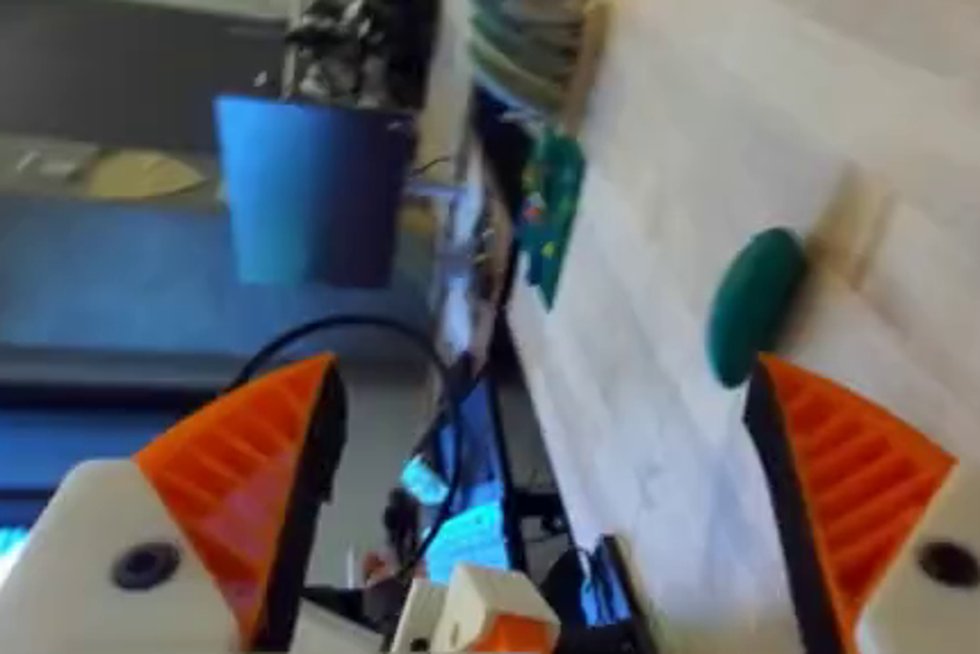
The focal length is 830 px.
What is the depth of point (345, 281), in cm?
205.0
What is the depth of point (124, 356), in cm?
408.8
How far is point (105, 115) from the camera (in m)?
4.32
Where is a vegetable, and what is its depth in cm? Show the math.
Position in the image: (755, 304)
Endpoints: (719, 382), (783, 228)
Apparent size = √((783 - 719)² + (382 - 228)²) = 167 px
True size ≈ 8.4 cm
Depth = focal length · true size / apparent size = 830 · 8.4 / 167 = 41.7 cm
